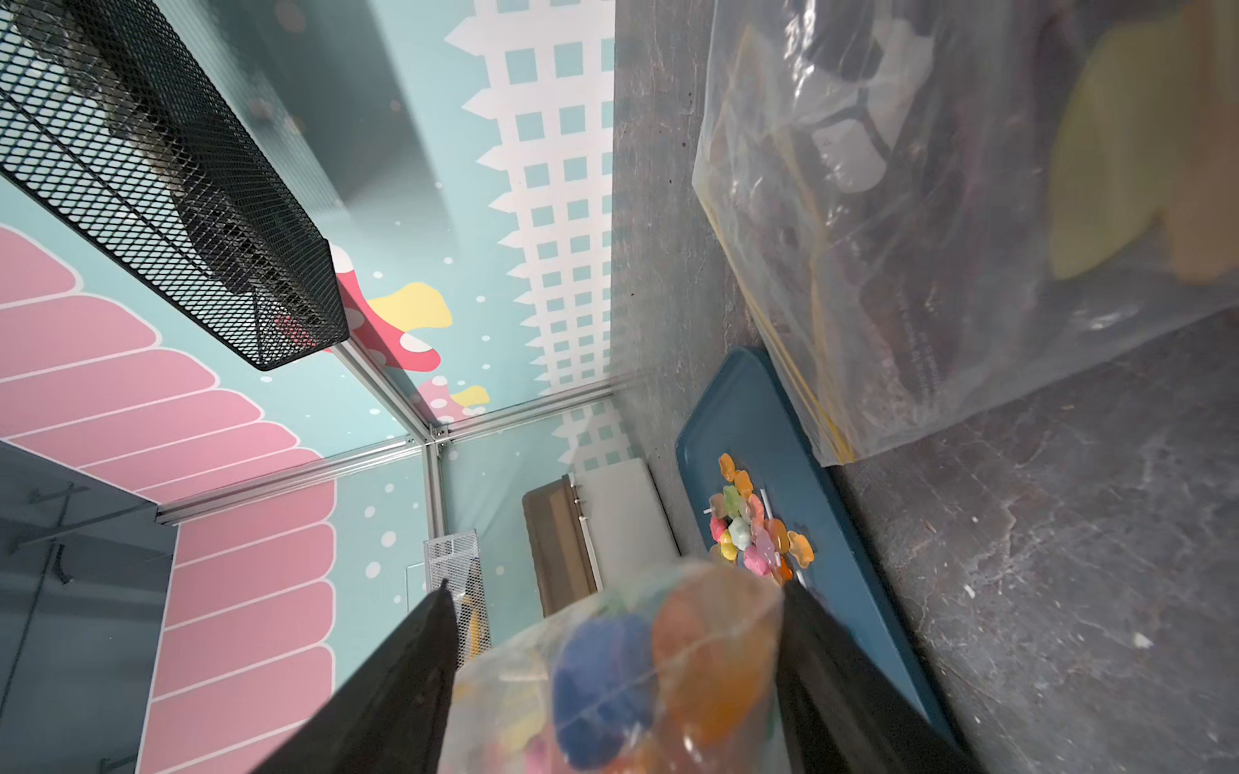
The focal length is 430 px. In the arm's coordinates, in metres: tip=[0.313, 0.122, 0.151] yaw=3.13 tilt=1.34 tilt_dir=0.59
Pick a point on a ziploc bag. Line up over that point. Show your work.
Ziploc bag: pixel (965, 175)
Going straight down, the gripper lands at: (710, 588)
Offset right in the image ≈ -0.082 m (measured in the arm's xy plane; from this camera angle, the point appears right of the landing spot)
Offset up in the image ≈ 0.018 m
Image right, in the arm's axes = (cos(yaw), sin(yaw)) = (cos(3.13), sin(3.13)) = (-1.000, 0.012)
Image up, in the arm's axes = (-sin(yaw), cos(yaw)) = (-0.012, -1.000)
Move = offset right × image right + offset up × image up = -0.082 × (-1.000, 0.012) + 0.018 × (-0.012, -1.000) = (0.082, -0.019) m
Goal = tip + move = (0.313, 0.122) + (0.082, -0.019) = (0.395, 0.103) m
Length of the move = √(0.082² + (-0.019)²) = 0.084 m
Lined up before the move (within 0.02 m)? 0.084 ≥ 0.02, so no
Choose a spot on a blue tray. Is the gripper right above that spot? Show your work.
Blue tray: pixel (742, 420)
Going straight down, the gripper lands at: (710, 588)
Offset right in the image ≈ -0.102 m (measured in the arm's xy plane; from this camera angle, the point appears right of the landing spot)
Offset up in the image ≈ -0.196 m (measured in the arm's xy plane; from this camera angle, the point appears above the landing spot)
Image right, in the arm's axes = (cos(yaw), sin(yaw)) = (cos(3.13), sin(3.13)) = (-1.000, 0.012)
Image up, in the arm's axes = (-sin(yaw), cos(yaw)) = (-0.012, -1.000)
Move = offset right × image right + offset up × image up = -0.102 × (-1.000, 0.012) + (-0.196) × (-0.012, -1.000) = (0.104, 0.195) m
Goal = tip + move = (0.313, 0.122) + (0.104, 0.195) = (0.417, 0.317) m
Length of the move = √(0.104² + 0.195²) = 0.221 m
Lined up (within 0.02 m)? 0.221 ≥ 0.02, so no
